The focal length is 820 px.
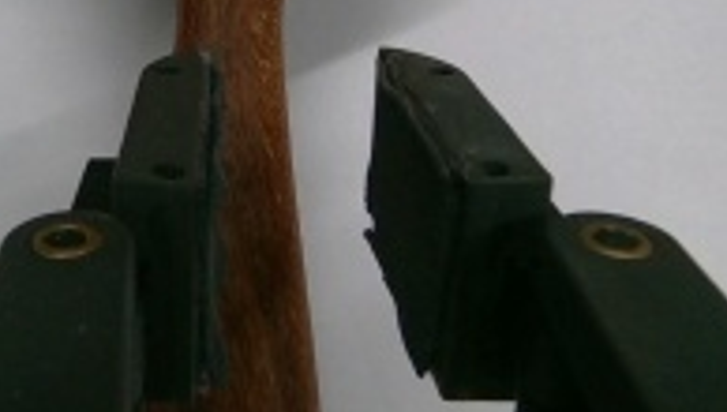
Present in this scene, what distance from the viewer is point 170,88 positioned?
9.2 cm

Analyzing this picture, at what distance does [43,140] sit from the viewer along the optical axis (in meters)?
0.138

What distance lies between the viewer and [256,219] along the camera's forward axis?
10.5cm

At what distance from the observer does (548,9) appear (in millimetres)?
175

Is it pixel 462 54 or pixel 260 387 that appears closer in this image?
pixel 260 387

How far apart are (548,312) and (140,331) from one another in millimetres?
36

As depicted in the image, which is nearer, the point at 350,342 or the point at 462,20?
the point at 350,342

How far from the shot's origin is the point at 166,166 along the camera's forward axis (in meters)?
0.078

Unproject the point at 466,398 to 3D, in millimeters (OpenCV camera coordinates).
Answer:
(10, 20, 91)

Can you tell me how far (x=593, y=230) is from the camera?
8.1cm

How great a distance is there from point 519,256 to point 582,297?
0.012m

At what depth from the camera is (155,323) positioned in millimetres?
79

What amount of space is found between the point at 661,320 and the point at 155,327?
4.5 cm

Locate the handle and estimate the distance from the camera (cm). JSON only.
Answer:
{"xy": [256, 234], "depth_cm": 10.5}

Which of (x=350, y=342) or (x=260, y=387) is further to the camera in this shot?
(x=350, y=342)

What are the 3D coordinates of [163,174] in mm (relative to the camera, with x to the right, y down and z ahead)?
(-20, -3, 78)

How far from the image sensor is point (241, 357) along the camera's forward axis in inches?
4.33
